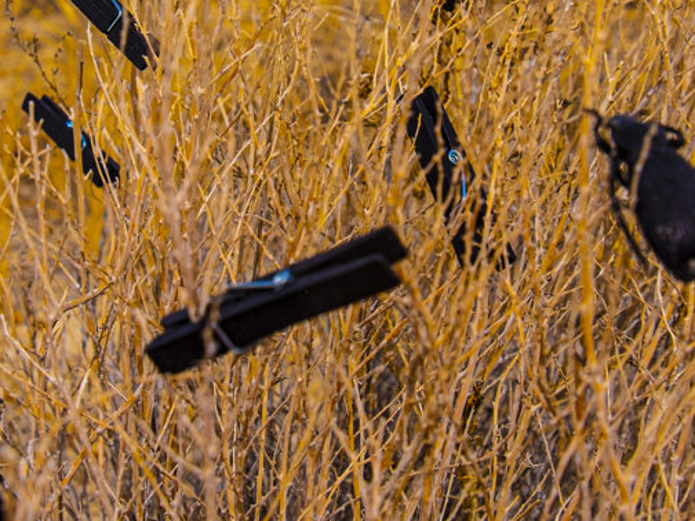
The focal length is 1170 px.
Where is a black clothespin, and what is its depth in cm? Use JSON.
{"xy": [280, 301], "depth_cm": 29.7}
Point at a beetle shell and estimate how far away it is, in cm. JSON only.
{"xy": [662, 193], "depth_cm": 29.4}
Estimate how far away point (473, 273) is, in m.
0.402
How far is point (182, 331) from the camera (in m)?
0.304
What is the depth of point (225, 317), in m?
0.300
